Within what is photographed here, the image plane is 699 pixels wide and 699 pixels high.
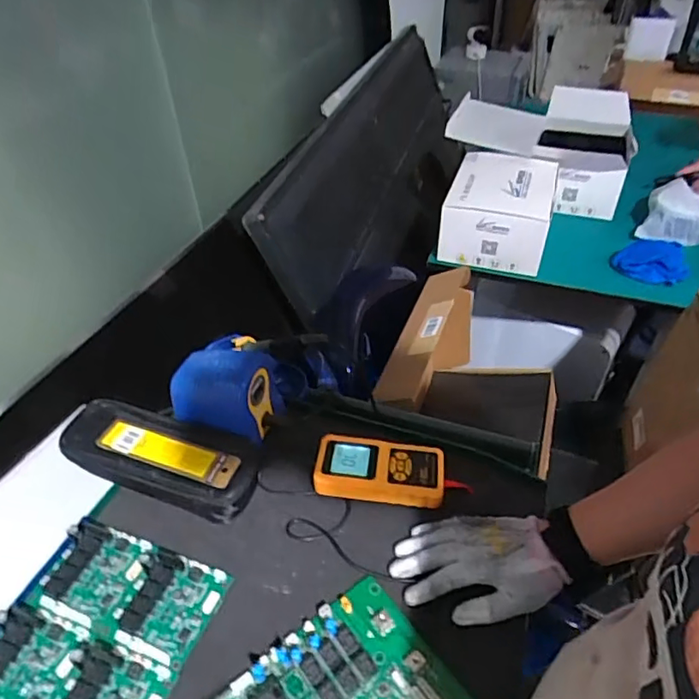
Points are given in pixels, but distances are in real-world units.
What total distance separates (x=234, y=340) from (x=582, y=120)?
1001 millimetres

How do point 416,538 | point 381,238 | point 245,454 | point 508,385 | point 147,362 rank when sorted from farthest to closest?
point 147,362
point 381,238
point 508,385
point 245,454
point 416,538

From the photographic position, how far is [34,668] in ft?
1.60

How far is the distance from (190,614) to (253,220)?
73.2 centimetres

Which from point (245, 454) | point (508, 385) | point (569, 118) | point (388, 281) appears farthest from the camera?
point (569, 118)

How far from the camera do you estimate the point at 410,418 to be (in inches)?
28.90

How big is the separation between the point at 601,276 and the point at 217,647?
913 mm

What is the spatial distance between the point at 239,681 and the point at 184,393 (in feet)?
0.97

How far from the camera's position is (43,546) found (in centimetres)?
81.4

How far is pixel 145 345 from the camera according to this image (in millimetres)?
1667

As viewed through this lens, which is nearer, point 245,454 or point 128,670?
point 128,670

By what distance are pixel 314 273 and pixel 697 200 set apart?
0.78 m

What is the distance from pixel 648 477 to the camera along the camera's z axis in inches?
19.18

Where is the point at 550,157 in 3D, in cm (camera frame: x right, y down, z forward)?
(40.2, -38.5, 110.0)

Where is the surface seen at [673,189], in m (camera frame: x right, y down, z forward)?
(0.656, -0.323, 1.111)

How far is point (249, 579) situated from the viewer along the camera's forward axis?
0.55 meters

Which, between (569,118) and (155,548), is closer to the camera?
(155,548)

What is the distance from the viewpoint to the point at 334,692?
1.506 feet

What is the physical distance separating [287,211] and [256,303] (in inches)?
15.96

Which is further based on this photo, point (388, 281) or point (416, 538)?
point (388, 281)

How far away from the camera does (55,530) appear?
32.37 inches

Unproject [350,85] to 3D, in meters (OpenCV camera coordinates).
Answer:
(0.003, -0.670, 1.393)

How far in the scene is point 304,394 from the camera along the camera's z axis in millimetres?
755
